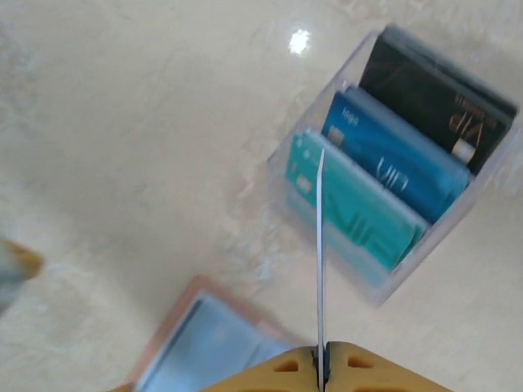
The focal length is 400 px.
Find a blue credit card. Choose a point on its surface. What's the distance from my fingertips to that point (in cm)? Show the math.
Where the fingertips would meet: pixel (325, 364), depth ≈ 9.4 cm
Blue credit card: pixel (387, 146), depth ≈ 22.0 cm
Forward = object depth − fingertip depth = 22.0 − 9.4 = 12.6 cm
Right of the fingertips ≈ 3.5 cm
Down from the fingertips ≈ -7.4 cm
Total distance = √(forward² + right² + down²) = √(12.6² + 3.5² + (-7.4)²) = 15.0 cm
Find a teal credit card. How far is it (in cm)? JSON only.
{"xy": [373, 219], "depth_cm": 22.1}
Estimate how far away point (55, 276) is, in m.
0.310
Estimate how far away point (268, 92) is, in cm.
30.9
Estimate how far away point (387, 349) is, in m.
0.247
